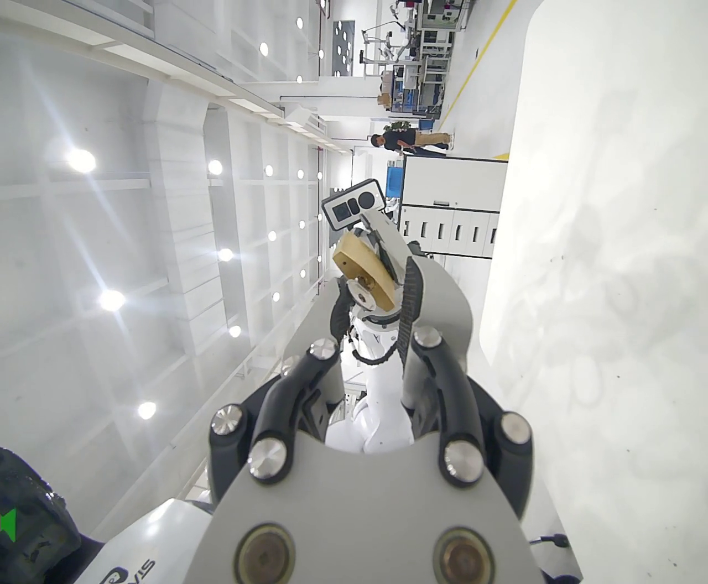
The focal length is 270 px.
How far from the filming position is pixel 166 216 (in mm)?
3193

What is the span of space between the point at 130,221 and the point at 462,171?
143.82 inches

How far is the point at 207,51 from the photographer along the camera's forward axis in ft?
11.02

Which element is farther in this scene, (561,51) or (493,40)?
(493,40)

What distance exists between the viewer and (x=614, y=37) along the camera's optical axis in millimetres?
231

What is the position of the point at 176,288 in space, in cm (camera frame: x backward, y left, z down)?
(-349.8, 265.6, 19.7)

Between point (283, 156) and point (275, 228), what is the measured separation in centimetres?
152.5

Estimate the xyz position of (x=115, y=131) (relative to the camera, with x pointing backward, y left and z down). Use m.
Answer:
(-2.590, 2.759, -1.552)

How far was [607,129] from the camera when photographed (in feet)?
0.81

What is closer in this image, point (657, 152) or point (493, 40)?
point (657, 152)

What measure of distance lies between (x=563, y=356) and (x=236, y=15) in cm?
575.4

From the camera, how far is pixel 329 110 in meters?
5.32

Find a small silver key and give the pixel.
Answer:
[362,295]

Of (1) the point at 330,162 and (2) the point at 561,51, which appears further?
(1) the point at 330,162

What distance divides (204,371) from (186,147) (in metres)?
3.37

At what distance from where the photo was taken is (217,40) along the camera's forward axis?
11.410 feet

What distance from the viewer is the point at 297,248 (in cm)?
645.8

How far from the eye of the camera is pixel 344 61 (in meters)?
5.93
